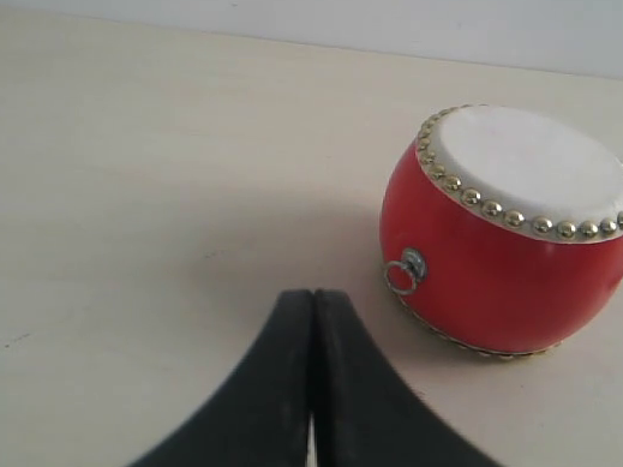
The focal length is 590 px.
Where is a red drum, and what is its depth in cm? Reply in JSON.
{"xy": [513, 232], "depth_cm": 28.3}
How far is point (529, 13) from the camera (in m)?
0.68
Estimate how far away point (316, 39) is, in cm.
68.4
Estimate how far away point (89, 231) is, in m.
0.38
